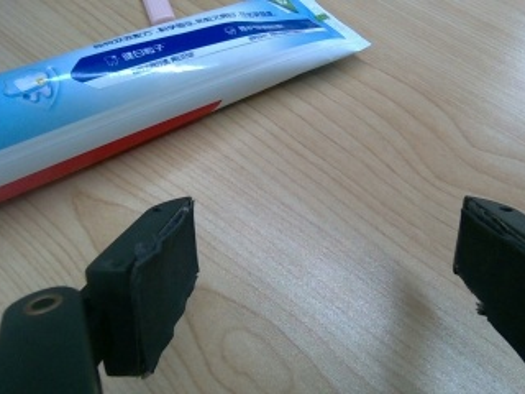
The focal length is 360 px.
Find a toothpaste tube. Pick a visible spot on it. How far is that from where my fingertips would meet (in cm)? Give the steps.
Where the fingertips would meet: pixel (322, 217), depth ≈ 11.2 cm
Toothpaste tube: pixel (48, 117), depth ≈ 11.5 cm
Forward = object depth − fingertip depth = 11.5 − 11.2 = 0.3 cm
Right of the fingertips ≈ -8.8 cm
Down from the fingertips ≈ -3.2 cm
Distance = √(forward² + right² + down²) = √(0.3² + (-8.8)² + (-3.2)²) = 9.4 cm
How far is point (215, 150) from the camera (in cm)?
14.6
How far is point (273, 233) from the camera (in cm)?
12.8
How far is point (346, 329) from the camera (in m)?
0.113
